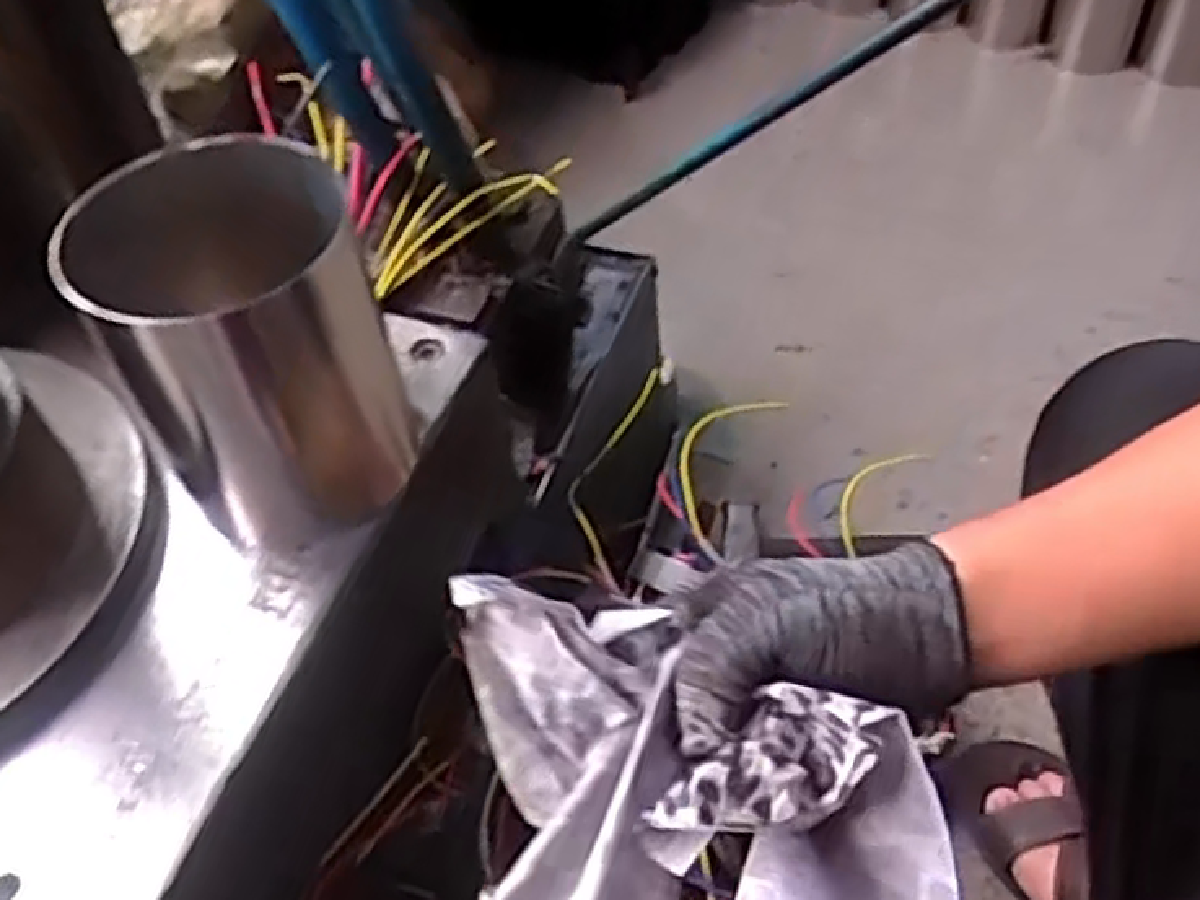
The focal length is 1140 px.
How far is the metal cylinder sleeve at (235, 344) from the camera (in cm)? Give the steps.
Opposite edges: (148, 154), (377, 516)
Physical size ≈ 20.8 cm
Size in pixels = sqrt((377 - 148)^2 + (516 - 154)^2) = 428 px
Depth = focal length * physical size / size in pixels = 1140 * 20.8 / 428 = 55.4 cm
